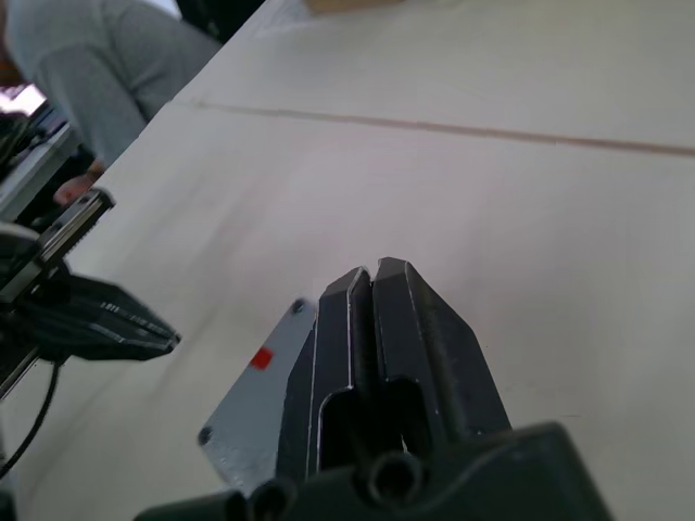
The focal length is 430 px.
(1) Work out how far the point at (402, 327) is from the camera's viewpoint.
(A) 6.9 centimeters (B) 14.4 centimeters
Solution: A
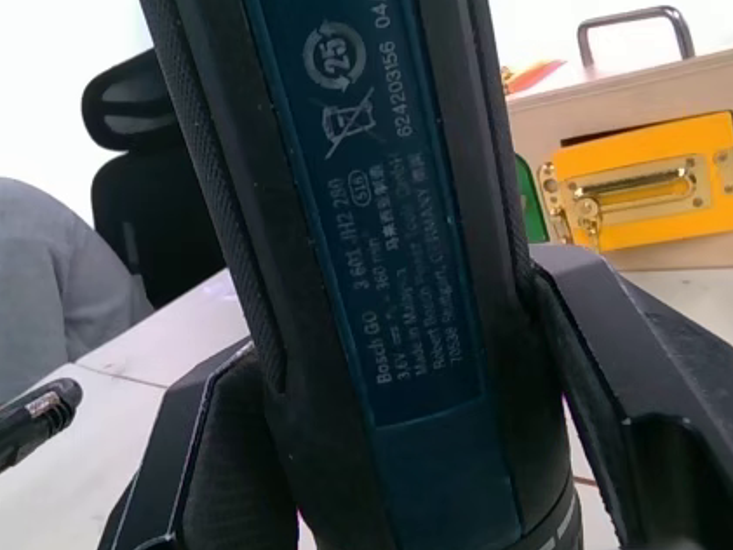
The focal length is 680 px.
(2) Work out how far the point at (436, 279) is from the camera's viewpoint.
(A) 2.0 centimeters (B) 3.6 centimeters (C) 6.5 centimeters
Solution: C
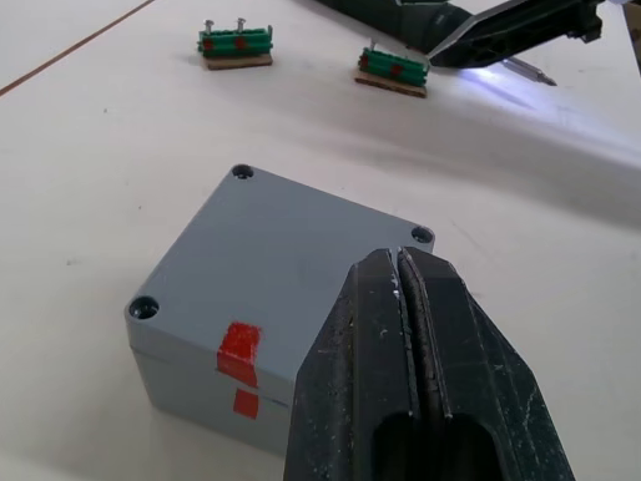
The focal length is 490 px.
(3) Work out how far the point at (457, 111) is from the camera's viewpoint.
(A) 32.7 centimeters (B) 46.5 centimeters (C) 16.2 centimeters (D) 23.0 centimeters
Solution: A
